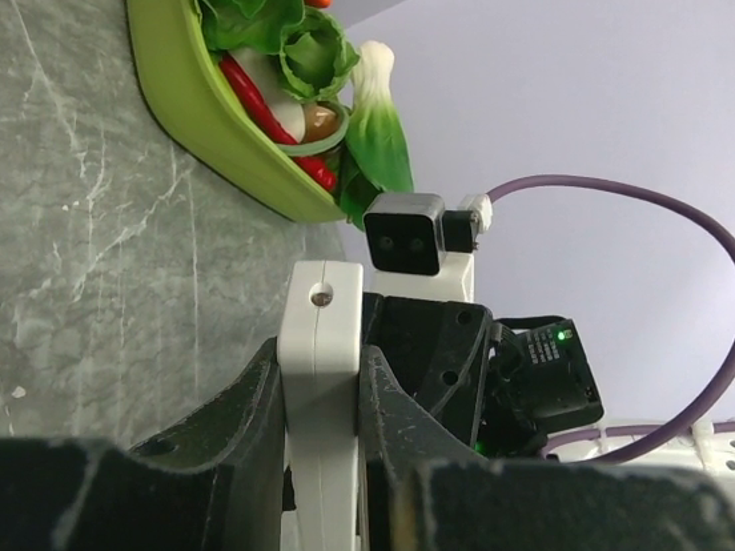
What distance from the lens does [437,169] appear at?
80.9 cm

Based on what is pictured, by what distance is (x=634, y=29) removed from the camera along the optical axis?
73.1cm

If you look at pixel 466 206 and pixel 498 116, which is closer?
pixel 466 206

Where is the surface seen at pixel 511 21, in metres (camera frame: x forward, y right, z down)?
(0.776, 0.211, -0.370)

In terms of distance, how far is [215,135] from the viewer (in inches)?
17.26

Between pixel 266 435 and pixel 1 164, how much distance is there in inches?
11.45

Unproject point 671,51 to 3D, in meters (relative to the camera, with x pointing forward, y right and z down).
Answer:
(0.719, 0.409, -0.302)

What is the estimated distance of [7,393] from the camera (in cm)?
24.5

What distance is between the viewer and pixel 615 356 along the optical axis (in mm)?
743

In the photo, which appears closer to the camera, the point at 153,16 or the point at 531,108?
the point at 153,16

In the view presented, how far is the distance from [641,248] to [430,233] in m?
0.568

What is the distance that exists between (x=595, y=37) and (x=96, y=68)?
65.7cm

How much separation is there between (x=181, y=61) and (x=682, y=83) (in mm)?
655

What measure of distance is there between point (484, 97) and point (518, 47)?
8.4 centimetres

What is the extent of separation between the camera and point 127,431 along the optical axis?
307 millimetres

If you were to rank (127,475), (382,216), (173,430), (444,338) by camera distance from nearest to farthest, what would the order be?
(127,475)
(173,430)
(444,338)
(382,216)

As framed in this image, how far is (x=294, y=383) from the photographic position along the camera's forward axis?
107 millimetres

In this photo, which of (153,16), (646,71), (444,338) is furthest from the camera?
(646,71)

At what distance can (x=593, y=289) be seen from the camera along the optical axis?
74.9 centimetres

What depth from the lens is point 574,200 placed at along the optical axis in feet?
2.474

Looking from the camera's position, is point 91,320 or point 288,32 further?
point 288,32

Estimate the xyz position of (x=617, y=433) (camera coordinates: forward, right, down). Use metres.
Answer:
(0.377, 0.180, 0.114)

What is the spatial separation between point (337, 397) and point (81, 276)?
0.836ft
